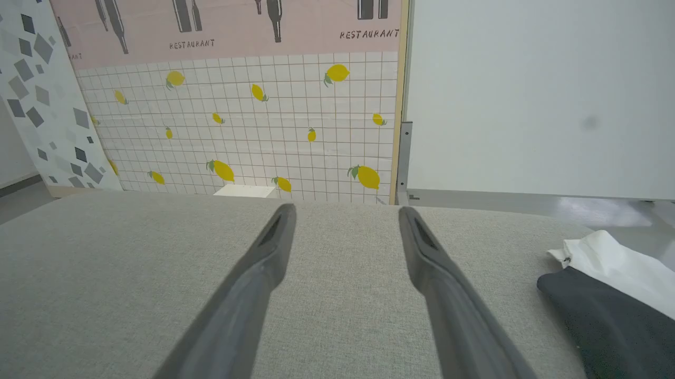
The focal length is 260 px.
Between pixel (162, 223) and pixel (543, 140), what's the distance? I need it in cm.
Answer:
approximately 120.8cm
the depth at pixel (396, 112)? I need it in cm.
Answer:
approximately 83.6cm
Please tell me the depth of pixel (399, 201) as seen from the camera. I need it in cm.
Answer:
approximately 103.2cm
Which is further off, pixel (162, 223) or pixel (104, 276)?
Answer:
pixel (162, 223)
Give me the depth of pixel (206, 76). I need it in cm.
Answer:
approximately 90.3cm
Camera distance of pixel (543, 140)? I need it in cm.
Answer:
approximately 95.1cm
